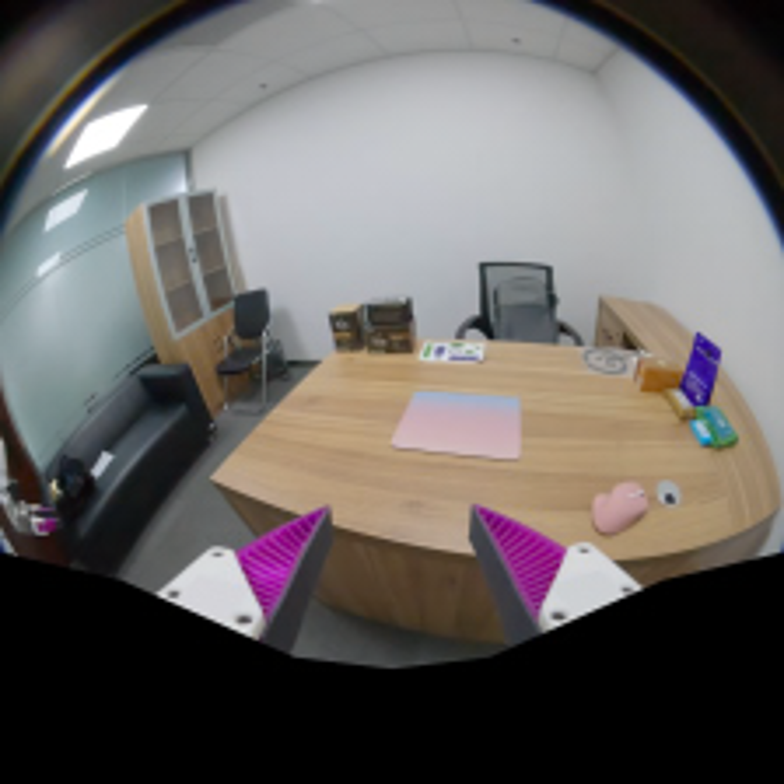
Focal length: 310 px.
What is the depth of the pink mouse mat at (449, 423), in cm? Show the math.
Actual span ≈ 26.0 cm
Endpoints: (401, 420), (520, 428)
Span in pixels = √((520 − 401)² + (428 − 420)²) = 119 px
Distance from the camera = focal length × actual span / span in pixels = 310 × 26.0 / 119 = 67.7 cm
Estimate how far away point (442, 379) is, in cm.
81.1
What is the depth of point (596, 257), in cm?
154.1
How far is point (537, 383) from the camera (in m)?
0.73
